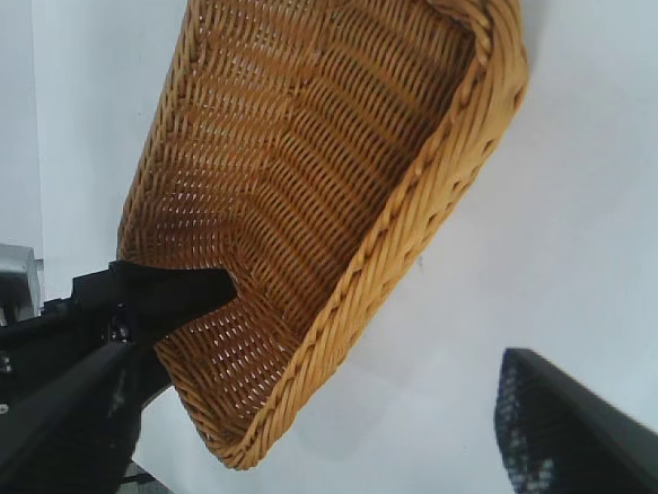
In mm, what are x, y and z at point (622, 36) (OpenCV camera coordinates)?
(124, -89, 247)

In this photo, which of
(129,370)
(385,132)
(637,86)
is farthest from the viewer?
(385,132)

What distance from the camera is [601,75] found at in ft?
0.827

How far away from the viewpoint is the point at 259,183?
0.399 m

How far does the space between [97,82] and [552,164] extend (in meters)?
0.458

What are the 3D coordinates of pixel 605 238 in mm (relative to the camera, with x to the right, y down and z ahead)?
(120, -4, 255)

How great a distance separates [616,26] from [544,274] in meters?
0.112

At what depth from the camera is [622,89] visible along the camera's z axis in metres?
0.247

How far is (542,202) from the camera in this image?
272mm

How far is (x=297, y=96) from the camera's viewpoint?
0.362 m

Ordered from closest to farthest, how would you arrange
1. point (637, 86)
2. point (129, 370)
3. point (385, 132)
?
point (129, 370) < point (637, 86) < point (385, 132)

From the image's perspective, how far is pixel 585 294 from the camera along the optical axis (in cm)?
26.1

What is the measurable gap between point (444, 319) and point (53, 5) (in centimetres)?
56.0

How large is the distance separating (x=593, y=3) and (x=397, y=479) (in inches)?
10.44

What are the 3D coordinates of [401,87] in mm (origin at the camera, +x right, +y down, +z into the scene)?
(39, -87, 315)

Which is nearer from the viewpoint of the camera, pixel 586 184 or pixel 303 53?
pixel 586 184

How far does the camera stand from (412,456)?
1.085 feet

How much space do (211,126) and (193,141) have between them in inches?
0.56

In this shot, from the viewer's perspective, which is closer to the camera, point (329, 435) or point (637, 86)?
point (637, 86)

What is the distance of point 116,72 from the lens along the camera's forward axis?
1.755 feet

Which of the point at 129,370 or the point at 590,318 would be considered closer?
the point at 129,370

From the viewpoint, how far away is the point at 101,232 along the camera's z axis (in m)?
0.576

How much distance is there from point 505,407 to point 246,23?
272 mm
